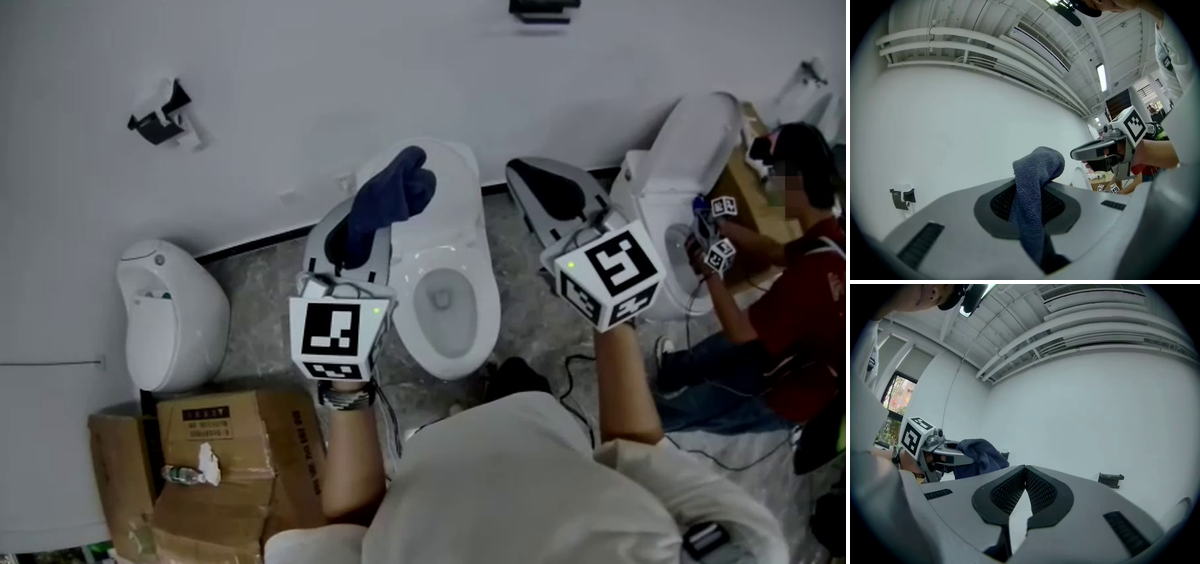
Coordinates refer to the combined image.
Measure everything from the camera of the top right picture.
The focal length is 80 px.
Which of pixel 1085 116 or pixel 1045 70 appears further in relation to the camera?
pixel 1085 116

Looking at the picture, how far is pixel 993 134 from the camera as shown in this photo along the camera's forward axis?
779 mm

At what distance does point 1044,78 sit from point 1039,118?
0.76 meters

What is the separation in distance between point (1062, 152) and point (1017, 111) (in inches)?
41.60

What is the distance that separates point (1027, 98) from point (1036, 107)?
0.745ft

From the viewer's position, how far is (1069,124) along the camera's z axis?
83.35 inches

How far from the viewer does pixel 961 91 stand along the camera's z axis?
0.70 meters

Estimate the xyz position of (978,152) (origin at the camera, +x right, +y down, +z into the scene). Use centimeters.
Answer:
(-39.8, 12.2, 63.7)

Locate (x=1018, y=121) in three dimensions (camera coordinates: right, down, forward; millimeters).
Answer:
(-84, -215, 1038)

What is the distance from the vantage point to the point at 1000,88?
1.07 metres

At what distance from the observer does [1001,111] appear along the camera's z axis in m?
0.94

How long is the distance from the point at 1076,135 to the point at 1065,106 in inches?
41.46

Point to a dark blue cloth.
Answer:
[1033,176]

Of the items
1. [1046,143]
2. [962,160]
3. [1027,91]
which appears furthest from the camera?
[1027,91]

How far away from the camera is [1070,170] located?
135.7cm

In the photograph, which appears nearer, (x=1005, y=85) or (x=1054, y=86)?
(x=1005, y=85)

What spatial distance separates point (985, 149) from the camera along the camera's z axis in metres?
0.68

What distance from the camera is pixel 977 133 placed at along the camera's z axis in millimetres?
691
